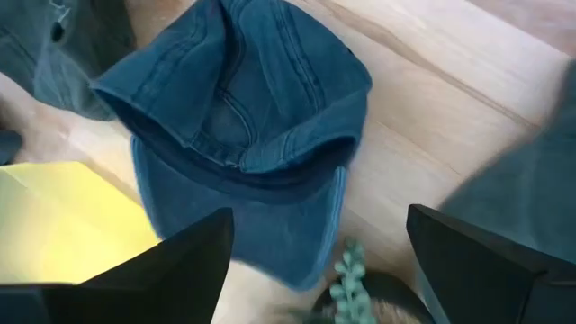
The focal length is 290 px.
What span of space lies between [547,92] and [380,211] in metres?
0.137

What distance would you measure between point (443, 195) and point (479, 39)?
4.40 inches

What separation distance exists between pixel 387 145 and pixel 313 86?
0.074m

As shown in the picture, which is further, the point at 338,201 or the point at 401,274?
the point at 401,274

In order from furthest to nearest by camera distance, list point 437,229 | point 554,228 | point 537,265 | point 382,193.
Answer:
point 382,193 > point 554,228 > point 437,229 > point 537,265

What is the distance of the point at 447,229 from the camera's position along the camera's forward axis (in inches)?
3.21

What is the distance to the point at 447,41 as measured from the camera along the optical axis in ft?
0.647

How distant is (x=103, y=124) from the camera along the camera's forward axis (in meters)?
0.297

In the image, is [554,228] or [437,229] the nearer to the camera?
[437,229]

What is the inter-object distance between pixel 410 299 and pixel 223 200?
0.545ft

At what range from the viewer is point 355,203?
0.244 m

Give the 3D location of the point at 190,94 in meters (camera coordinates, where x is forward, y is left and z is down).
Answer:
(0.199, 0.068, -0.049)

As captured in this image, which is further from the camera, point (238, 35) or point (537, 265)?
point (238, 35)

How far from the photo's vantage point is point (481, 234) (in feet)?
0.250

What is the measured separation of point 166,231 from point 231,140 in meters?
0.097

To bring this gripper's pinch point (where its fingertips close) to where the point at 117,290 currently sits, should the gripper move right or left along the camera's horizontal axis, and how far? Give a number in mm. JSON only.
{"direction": "left", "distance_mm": 39}

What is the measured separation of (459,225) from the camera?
0.083m

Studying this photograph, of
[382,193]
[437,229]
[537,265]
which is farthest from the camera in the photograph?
[382,193]

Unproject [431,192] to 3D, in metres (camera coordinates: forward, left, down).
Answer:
(0.224, -0.109, 0.021)

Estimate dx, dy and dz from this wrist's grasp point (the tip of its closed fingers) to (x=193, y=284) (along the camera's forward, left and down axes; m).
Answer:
(-0.036, 0.035, 0.011)

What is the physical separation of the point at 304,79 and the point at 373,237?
0.142m

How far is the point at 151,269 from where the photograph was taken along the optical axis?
6.2 centimetres

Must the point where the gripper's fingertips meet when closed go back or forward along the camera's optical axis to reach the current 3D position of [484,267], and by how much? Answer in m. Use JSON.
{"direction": "back", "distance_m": 0.041}

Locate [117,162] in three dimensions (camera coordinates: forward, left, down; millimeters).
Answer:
(305, 182, -3)

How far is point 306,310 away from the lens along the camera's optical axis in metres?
0.286

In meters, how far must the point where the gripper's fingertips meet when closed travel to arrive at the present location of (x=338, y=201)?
0.097

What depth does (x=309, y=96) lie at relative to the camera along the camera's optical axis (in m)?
0.208
